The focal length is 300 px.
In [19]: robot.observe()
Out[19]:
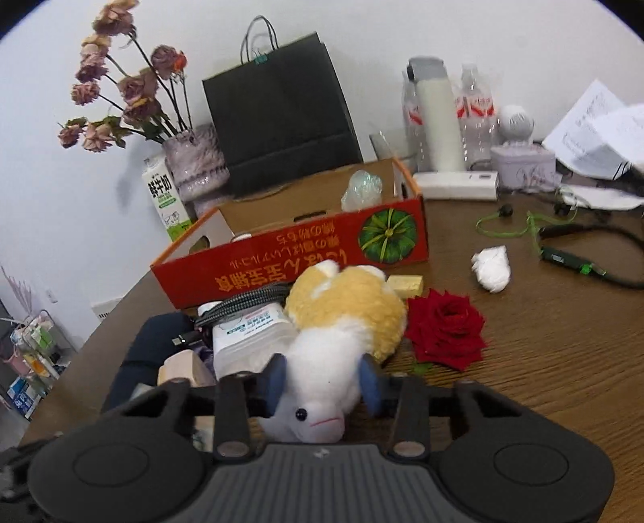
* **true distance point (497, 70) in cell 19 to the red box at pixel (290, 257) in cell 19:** 59.8 centimeters
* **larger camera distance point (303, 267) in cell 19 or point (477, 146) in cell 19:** point (477, 146) in cell 19
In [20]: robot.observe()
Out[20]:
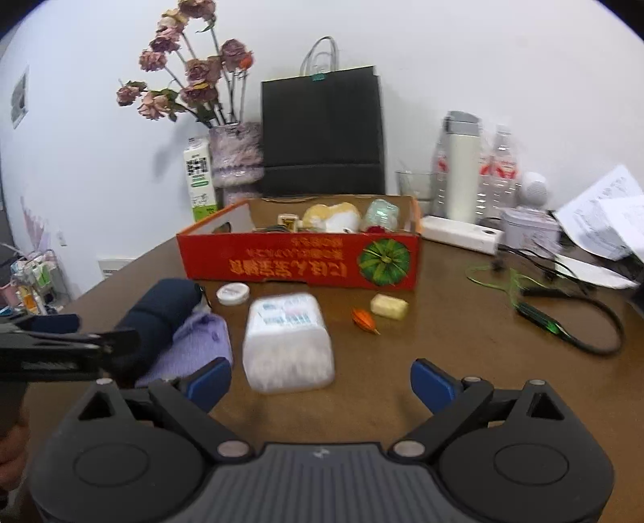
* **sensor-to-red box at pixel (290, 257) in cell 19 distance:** 30.8 centimeters
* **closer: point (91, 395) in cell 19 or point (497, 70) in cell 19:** point (91, 395) in cell 19
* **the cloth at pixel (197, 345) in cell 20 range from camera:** 27.1 centimeters
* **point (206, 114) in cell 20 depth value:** 56.7 centimeters
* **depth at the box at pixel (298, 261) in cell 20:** 36.0 centimeters
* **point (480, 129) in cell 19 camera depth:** 48.2 centimeters
